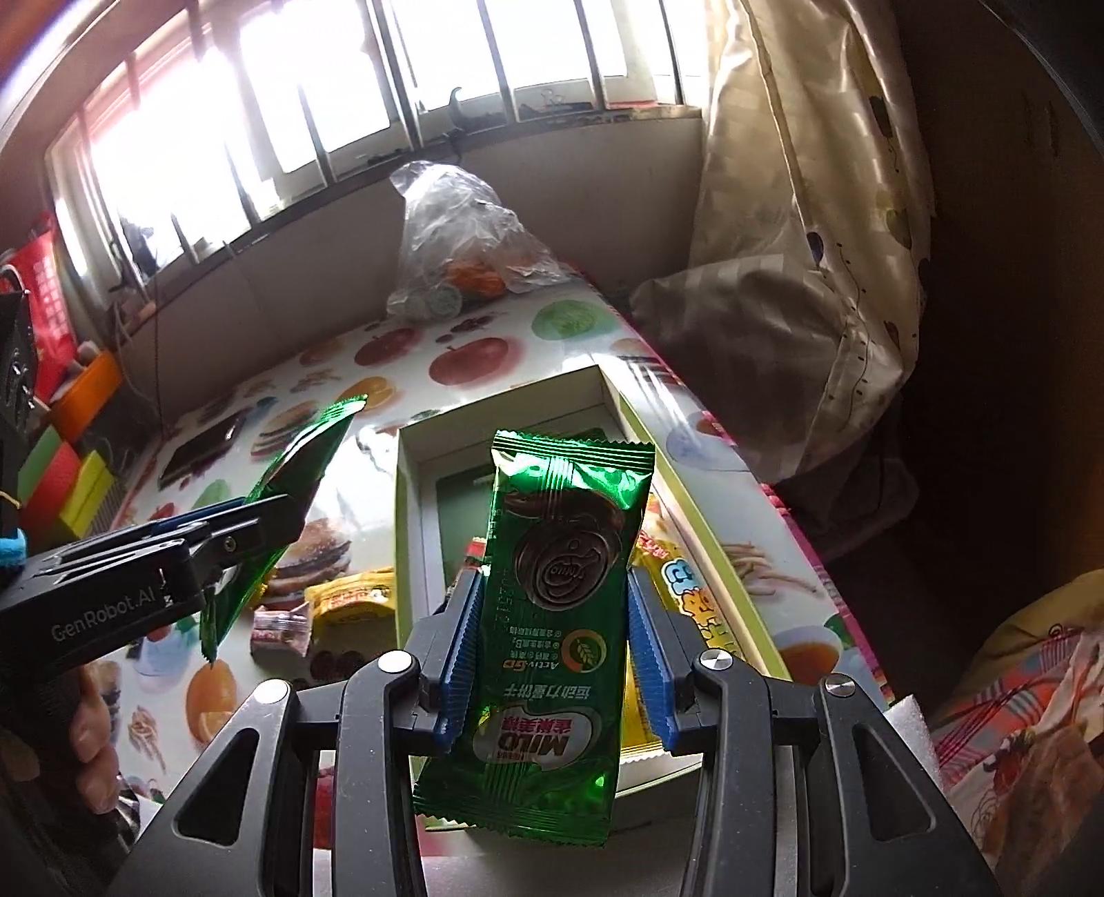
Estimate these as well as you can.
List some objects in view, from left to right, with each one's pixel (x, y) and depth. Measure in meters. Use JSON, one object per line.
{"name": "black smartphone", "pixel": [214, 442], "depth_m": 0.417}
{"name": "small wrapped candy", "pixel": [279, 630], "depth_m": 0.197}
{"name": "yellow snack packet", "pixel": [354, 597], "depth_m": 0.210}
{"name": "green cardboard box", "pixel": [444, 469], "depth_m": 0.290}
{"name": "clear plastic bag", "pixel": [459, 244], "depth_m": 0.422}
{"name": "yellow snack packet", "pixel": [637, 737], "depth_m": 0.140}
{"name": "yellow snack packet", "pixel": [657, 549], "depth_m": 0.187}

